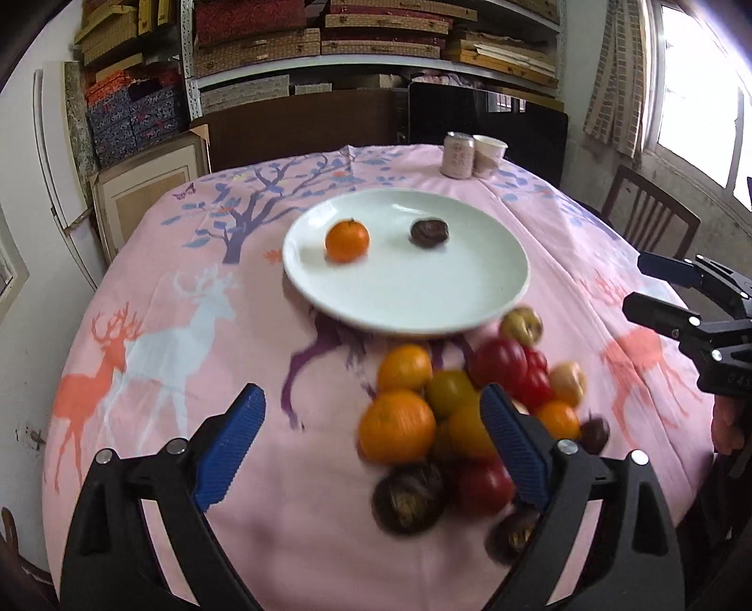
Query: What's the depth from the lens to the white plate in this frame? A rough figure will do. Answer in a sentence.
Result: The white plate lies at roughly 25 cm from the camera.
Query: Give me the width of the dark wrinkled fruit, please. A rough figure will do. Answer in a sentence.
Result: The real width of the dark wrinkled fruit is roughly 4 cm.
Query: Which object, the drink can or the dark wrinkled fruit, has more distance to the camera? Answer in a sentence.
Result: Of the drink can and the dark wrinkled fruit, the camera is farther from the drink can.
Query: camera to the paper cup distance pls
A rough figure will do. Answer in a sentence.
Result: The paper cup appears at a camera distance of 48 cm.
